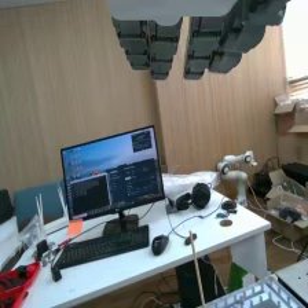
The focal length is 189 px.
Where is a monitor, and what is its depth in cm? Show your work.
Pixel: (114, 172)
Edges: (65, 186), (158, 162)
Size in the image = sqrt((158 - 65)**2 + (186 - 162)**2) = 96 px
True size ~ 54.1 cm
Distance = focal length * true size / size in the image = 189 * 54.1 / 96 = 106.5 cm
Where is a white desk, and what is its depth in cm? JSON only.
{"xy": [209, 230], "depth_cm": 87.3}
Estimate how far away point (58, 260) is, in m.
0.88
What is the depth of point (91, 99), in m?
2.68
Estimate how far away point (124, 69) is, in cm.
275.7
